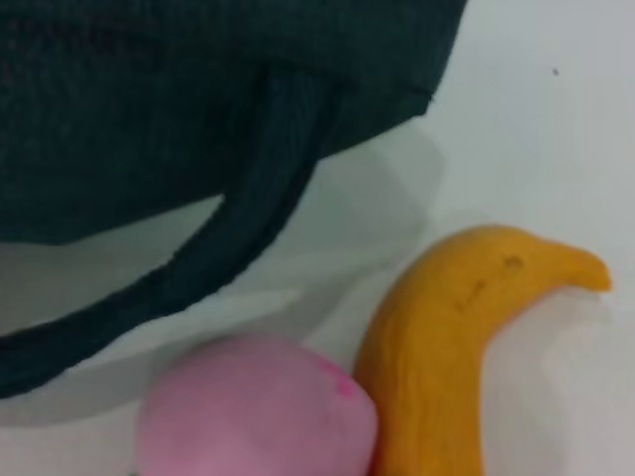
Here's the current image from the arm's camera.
Q1. Is the point at (453, 157) nearer the camera than the curved yellow-orange banana near (455, 386) is?
A1. Nope

Q2. Is the point at (582, 243) nearer the camera than the small round pink peach near (257, 456) is?
A2. Nope

Q3. Is the point at (553, 353) nearer the camera than the point at (317, 423) is?
A3. Nope

Q4. Is the point at (465, 44) nearer the camera than the point at (63, 309) is?
A4. Nope

Q5. Tell me the distance from the camera to the point at (421, 466). Measure in cm.
A5. 22.0 cm

Q6. Determine the distance from the curved yellow-orange banana near (455, 386) to the small round pink peach near (257, 456). Measure in cm.
A6. 6.3 cm

